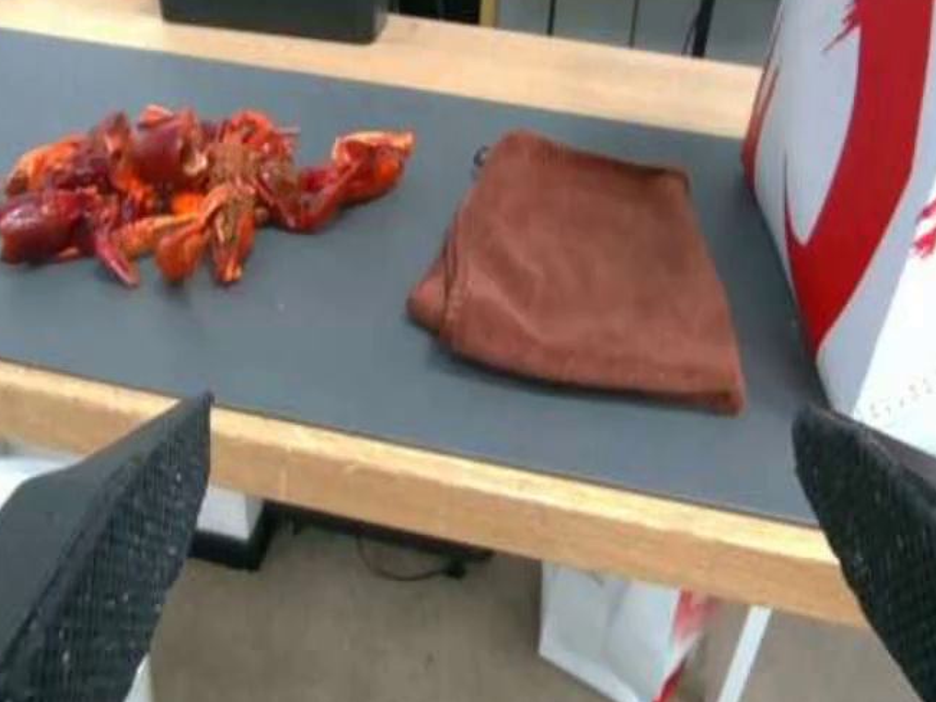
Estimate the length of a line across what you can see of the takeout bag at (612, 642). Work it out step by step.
Physical size ≈ 22.2 cm
Edge pixels: (540, 624), (686, 661)
Size in the image = √((686 − 540)² + (661 − 624)²) = 151 px
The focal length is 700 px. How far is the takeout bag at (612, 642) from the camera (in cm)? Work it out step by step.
Distance from the camera = focal length × physical size ÷ size in the image = 700 × 22.2 ÷ 151 = 102.9 cm
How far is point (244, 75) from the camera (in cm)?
58.6
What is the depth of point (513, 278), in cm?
33.8
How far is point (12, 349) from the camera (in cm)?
29.2
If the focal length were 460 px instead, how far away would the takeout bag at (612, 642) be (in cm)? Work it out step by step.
Distance from the camera = focal length × physical size ÷ size in the image = 460 × 22.2 ÷ 151 = 67.6 cm
